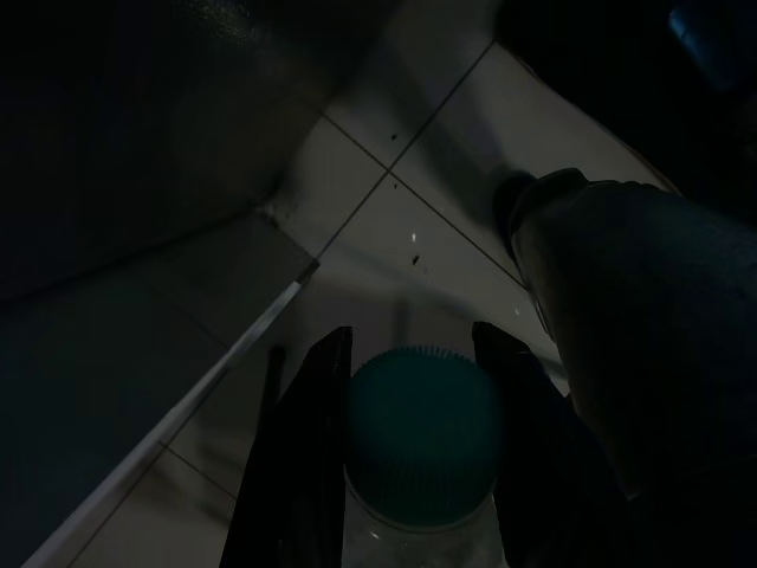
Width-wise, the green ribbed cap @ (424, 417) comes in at 2.6 centimetres.
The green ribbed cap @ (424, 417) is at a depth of 7.9 centimetres.
